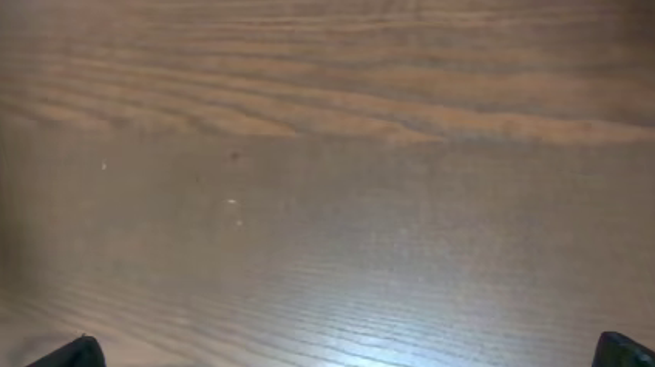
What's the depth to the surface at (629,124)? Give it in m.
0.292 m
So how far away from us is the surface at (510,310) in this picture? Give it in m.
0.307 m
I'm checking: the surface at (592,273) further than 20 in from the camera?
no
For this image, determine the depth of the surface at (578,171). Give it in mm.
300 mm
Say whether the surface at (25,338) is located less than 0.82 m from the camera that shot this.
yes
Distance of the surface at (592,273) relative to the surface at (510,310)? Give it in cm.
5.3 cm
